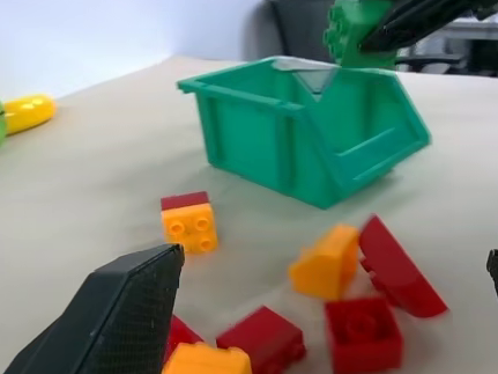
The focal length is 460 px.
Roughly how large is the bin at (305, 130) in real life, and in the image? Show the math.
Real size ≈ 18.4 cm
Endpoints: (208, 156), (411, 103)
Size in pixels = √((411 − 208)² + (156 − 103)²) = 210 px
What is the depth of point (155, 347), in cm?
8.3
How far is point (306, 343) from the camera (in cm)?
22.9
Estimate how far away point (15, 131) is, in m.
0.521
